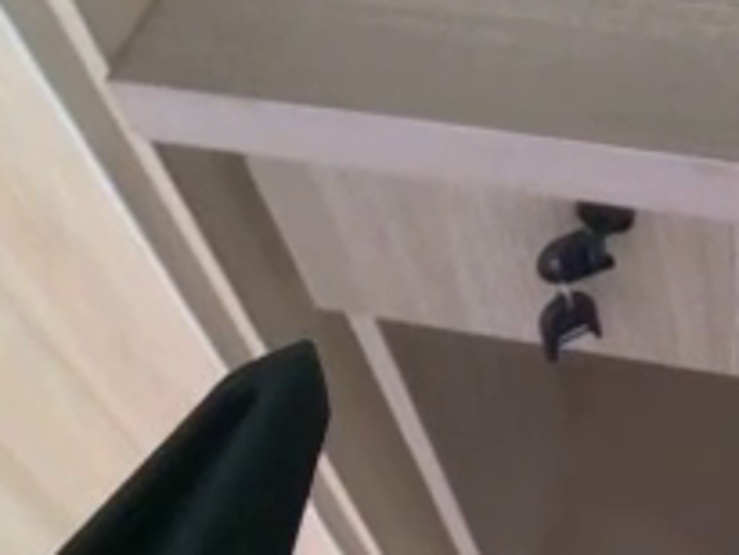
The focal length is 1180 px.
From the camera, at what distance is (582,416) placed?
932mm

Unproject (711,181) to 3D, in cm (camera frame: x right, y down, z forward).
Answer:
(10.6, -3.1, 36.3)

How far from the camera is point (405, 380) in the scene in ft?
1.958

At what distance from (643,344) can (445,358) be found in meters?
0.188

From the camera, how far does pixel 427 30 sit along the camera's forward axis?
16.49 inches

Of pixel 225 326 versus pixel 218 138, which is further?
pixel 225 326

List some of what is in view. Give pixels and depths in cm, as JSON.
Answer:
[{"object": "open cubby", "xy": [665, 509], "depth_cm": 87.0}]

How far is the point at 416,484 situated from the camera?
72.3 centimetres

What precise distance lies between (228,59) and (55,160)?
0.249 ft

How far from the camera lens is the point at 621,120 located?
375 millimetres

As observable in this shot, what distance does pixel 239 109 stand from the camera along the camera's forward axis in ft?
1.384

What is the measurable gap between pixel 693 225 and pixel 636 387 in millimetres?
555

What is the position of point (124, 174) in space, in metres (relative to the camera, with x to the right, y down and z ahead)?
(-0.083, -0.035, 0.464)

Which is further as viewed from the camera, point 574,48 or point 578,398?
point 578,398

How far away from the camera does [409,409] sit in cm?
61.3

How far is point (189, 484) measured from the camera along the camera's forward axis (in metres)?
0.109

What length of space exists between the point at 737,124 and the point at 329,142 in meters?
0.136

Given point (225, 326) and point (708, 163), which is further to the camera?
point (225, 326)
